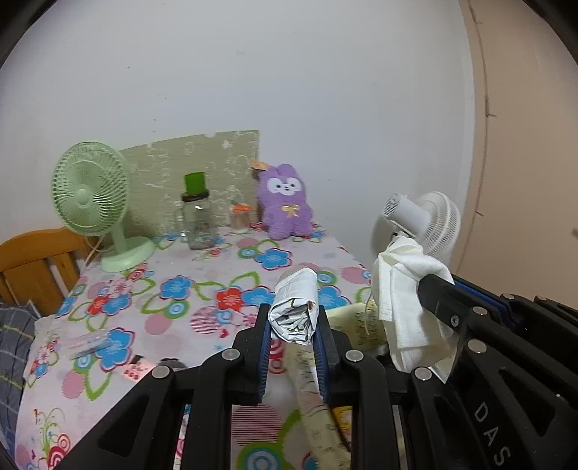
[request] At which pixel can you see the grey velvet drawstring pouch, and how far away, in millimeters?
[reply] No grey velvet drawstring pouch in view, so I can't say.
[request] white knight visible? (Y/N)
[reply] N
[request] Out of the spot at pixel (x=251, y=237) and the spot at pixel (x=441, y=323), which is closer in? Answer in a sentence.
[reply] Out of the spot at pixel (x=251, y=237) and the spot at pixel (x=441, y=323), closest to the camera is the spot at pixel (x=441, y=323).
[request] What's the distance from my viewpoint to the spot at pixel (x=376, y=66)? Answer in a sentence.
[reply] The depth at the spot at pixel (x=376, y=66) is 612 millimetres.
